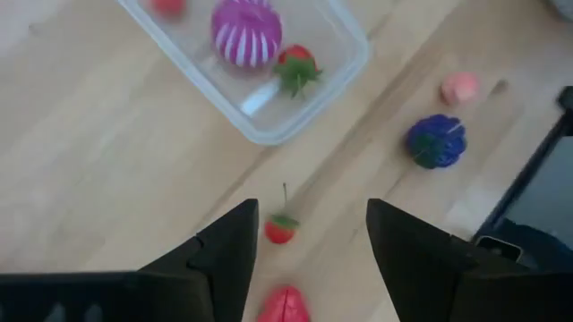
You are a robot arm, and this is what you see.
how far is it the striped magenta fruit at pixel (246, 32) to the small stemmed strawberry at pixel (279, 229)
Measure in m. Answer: Roughly 0.156 metres in a straight line.
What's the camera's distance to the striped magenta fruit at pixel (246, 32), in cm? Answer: I'd estimate 21.1 centimetres.
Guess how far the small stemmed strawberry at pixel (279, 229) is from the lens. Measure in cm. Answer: It's 24.1 centimetres away.
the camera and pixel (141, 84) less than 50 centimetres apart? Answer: yes
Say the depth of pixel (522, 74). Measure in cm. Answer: It's 32.1 centimetres away.
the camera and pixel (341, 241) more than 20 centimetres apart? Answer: yes
